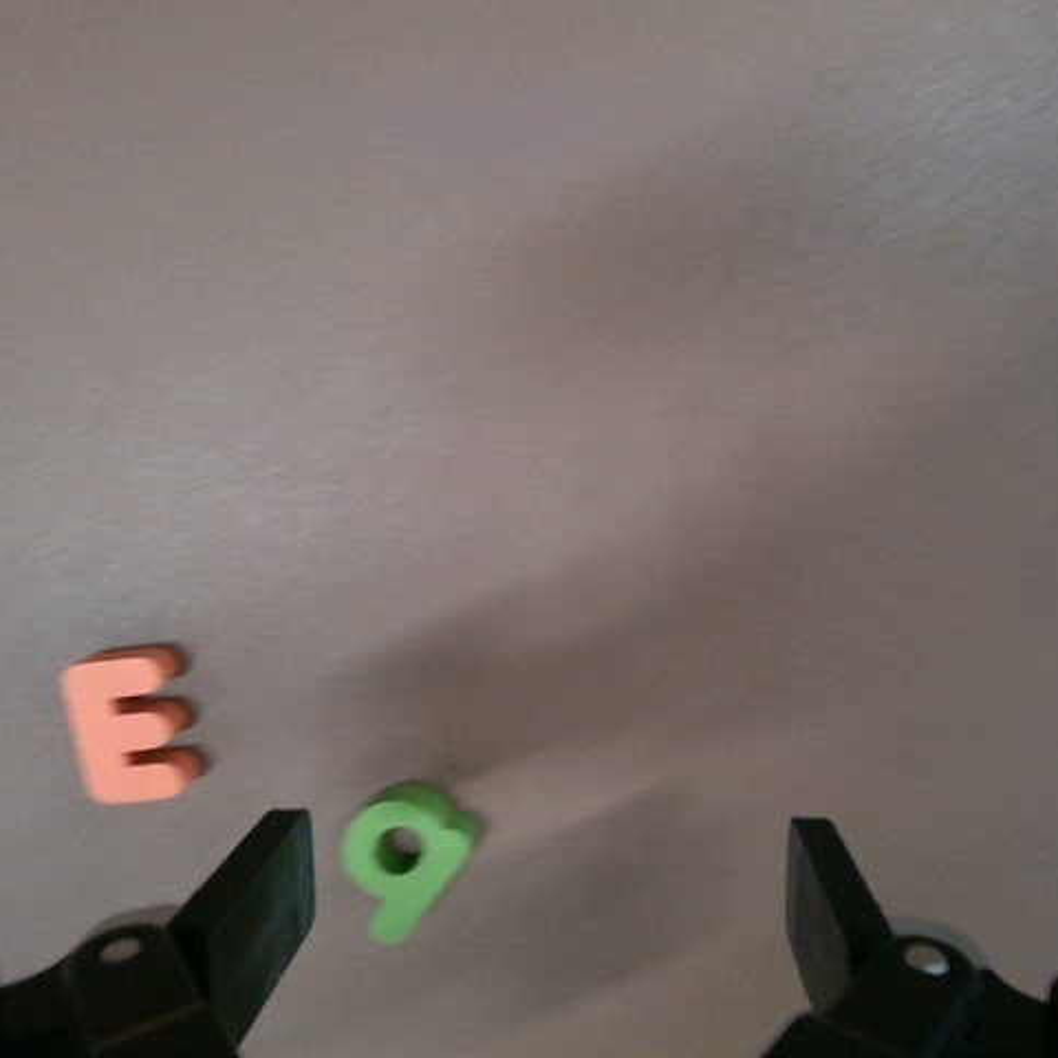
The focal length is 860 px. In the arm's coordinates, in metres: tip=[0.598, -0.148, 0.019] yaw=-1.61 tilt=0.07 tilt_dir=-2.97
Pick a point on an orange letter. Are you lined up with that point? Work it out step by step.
Orange letter: at (124, 728)
Where the gripper would land: (555, 803)
Error right in the picture ≈ -0.089 m
Error up in the picture ≈ 0.024 m
Picture right, in the arm's axes = (cos(yaw), sin(yaw)) = (cos(-1.61), sin(-1.61)) = (-0.039, -0.999)
Picture up, in the arm's axes = (-sin(yaw), cos(yaw)) = (0.999, -0.039)
Move = error right * picture right + error up * picture up = -0.089 * (-0.039, -0.999) + 0.024 * (0.999, -0.039) = (0.027, 0.088) m
Target = tip + move = (0.598, -0.148) + (0.027, 0.088) = (0.625, -0.060) m
Distance to move = sqrt(0.027^2 + 0.088^2) = 0.092 m
Lined up (within 0.02 m)? 0.092 >= 0.02, so no
